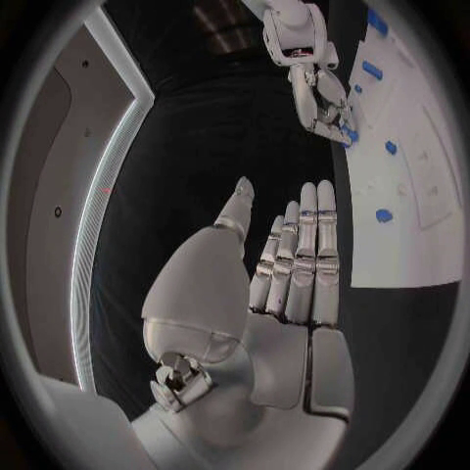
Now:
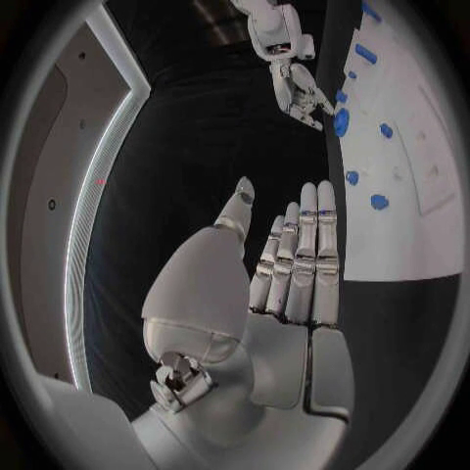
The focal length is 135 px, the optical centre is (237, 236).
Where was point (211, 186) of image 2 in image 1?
[218, 195]
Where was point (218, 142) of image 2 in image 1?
[224, 151]
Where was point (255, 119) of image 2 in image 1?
[259, 128]
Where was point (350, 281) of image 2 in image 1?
[355, 288]
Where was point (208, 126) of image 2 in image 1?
[212, 135]
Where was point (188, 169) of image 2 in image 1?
[194, 178]
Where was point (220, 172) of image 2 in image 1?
[226, 182]
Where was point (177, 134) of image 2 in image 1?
[182, 143]
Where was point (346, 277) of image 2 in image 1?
[352, 285]
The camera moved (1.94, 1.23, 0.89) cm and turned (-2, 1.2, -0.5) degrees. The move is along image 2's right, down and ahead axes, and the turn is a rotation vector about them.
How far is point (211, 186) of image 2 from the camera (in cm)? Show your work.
Same point in image 1: (218, 195)
Lens distortion: too large to triangulate
Depth by eye ~ 72.5 cm
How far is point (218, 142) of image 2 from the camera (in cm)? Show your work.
Same point in image 1: (224, 151)
Lens distortion: too large to triangulate
Depth by eye ~ 78.7 cm
